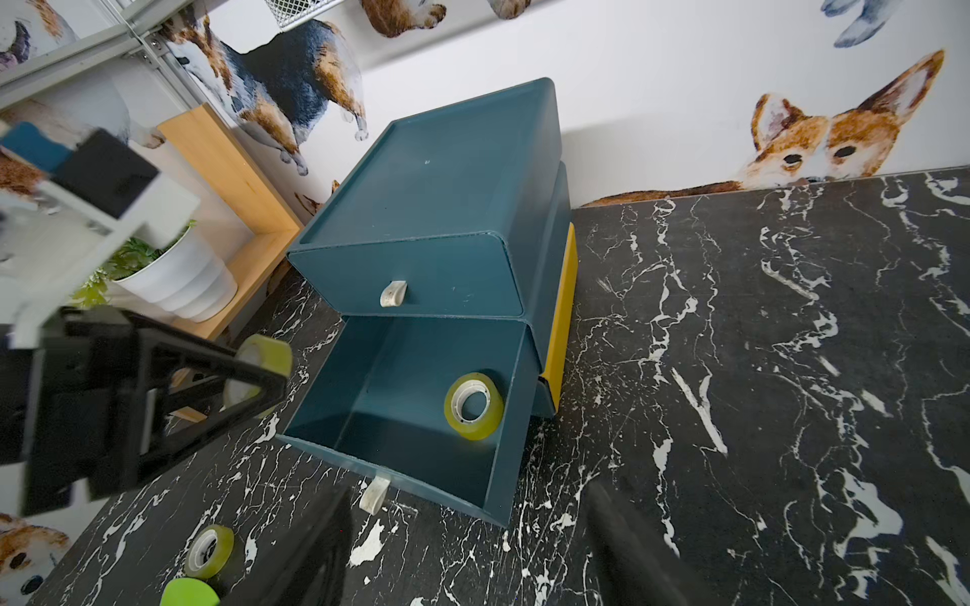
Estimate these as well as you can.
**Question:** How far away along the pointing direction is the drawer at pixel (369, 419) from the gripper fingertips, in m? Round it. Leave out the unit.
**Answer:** 0.19

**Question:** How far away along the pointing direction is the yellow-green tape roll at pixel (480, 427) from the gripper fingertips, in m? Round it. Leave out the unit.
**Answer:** 0.14

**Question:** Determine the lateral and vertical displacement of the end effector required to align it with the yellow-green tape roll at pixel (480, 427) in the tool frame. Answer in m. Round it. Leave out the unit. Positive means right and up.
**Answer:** 0.01, -0.11

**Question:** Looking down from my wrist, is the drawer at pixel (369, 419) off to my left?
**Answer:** Yes.

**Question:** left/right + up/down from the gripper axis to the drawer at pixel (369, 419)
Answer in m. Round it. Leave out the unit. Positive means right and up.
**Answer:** -0.10, -0.15

